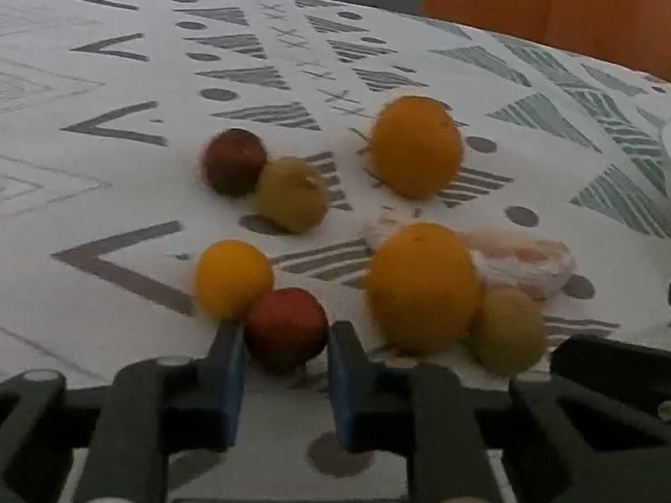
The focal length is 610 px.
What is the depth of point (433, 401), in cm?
9.0
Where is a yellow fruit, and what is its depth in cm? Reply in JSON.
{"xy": [420, 282], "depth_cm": 17.1}
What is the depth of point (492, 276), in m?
0.20
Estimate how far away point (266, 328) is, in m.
0.15
